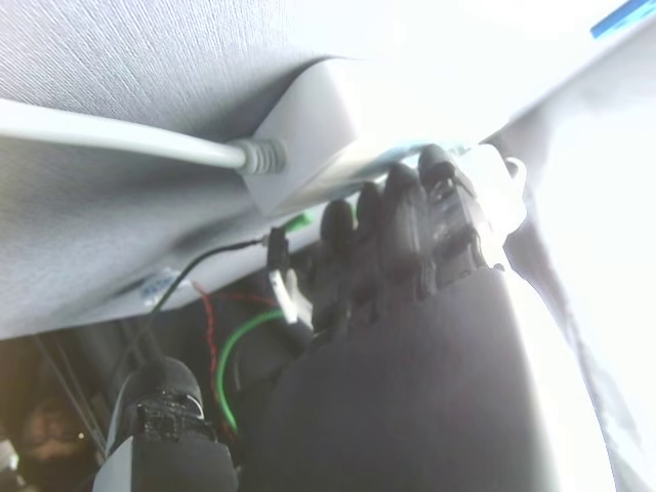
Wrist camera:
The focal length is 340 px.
Query: is the point at (150, 297) more distant from the lens than the point at (198, 317)
Result: No.
Query: How far away does the point at (287, 149) sit from the point where this was shot?
Result: 0.125 metres.
Query: In three-dimensional space, how far apart are the point at (287, 149) and the point at (198, 317)?
Result: 0.616 metres.
